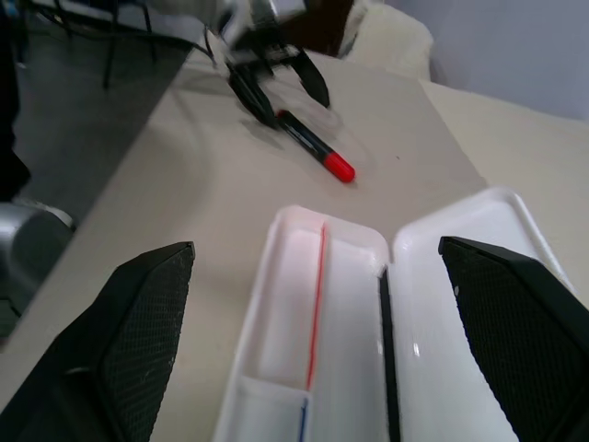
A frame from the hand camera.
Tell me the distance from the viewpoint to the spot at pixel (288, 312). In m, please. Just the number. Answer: 0.237
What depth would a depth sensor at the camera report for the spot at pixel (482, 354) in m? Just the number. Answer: 0.080
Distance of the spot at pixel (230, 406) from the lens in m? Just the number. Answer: 0.190
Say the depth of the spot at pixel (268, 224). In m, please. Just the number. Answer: 0.284
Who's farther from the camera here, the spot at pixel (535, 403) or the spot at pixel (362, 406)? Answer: spot at pixel (362, 406)
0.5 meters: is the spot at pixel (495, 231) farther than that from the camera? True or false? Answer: False.
